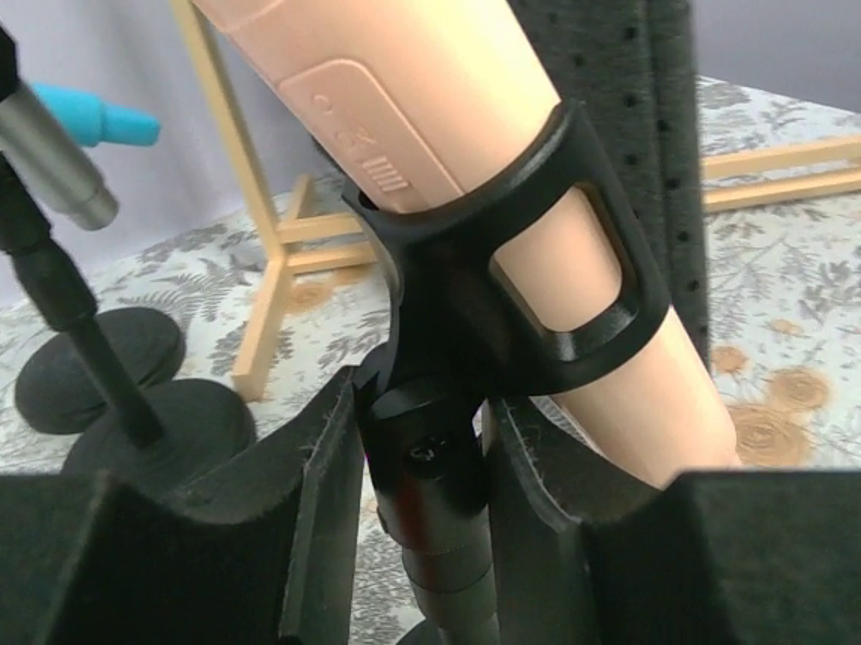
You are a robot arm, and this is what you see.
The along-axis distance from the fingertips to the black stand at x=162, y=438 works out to 8.7 cm.
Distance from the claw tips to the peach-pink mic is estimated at 8.9 cm.
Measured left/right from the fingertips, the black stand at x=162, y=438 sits 15.2 cm left.
